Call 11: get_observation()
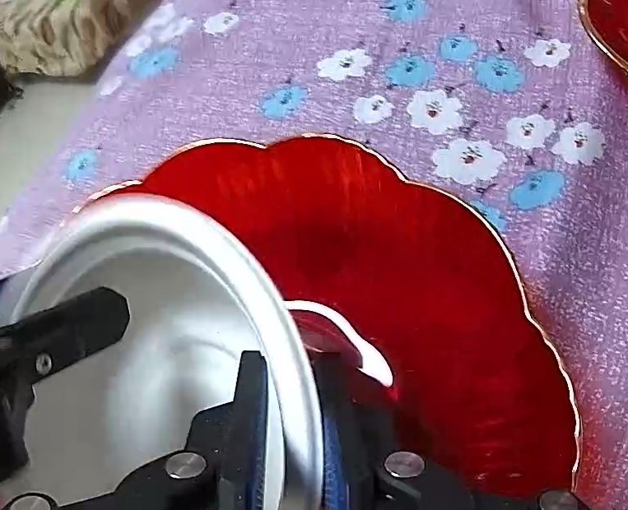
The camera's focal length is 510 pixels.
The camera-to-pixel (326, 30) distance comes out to 24.6 centimetres.
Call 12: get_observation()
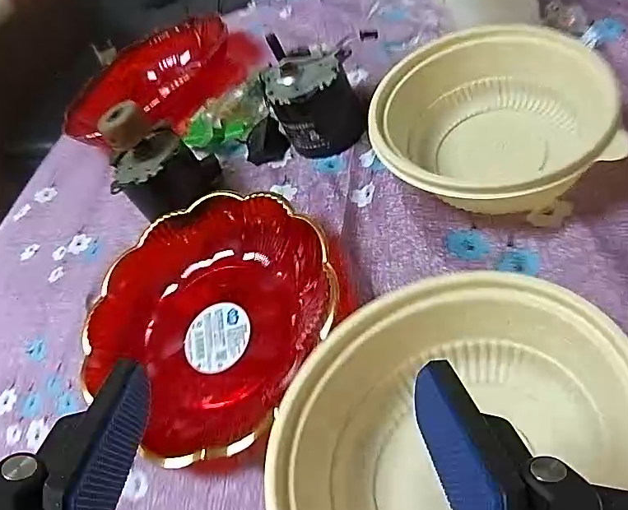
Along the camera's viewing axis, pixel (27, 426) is 29.9 centimetres out.
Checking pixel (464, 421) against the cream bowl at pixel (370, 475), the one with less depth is pixel (464, 421).
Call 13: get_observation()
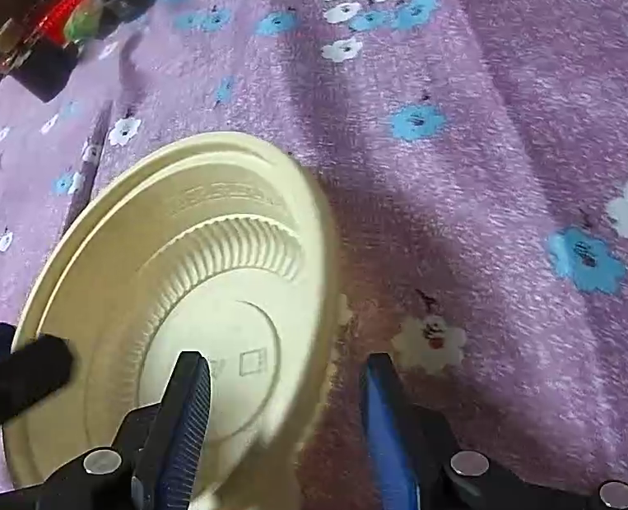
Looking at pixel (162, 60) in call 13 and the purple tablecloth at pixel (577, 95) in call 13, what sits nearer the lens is the purple tablecloth at pixel (577, 95) in call 13.
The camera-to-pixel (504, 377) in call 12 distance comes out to 20.6 centimetres.
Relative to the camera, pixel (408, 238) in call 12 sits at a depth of 27.1 centimetres.
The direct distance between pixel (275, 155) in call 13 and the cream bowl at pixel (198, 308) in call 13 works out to 7.0 centimetres.
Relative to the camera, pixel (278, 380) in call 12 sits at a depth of 24.7 centimetres.
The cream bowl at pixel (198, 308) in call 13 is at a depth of 18.5 centimetres.
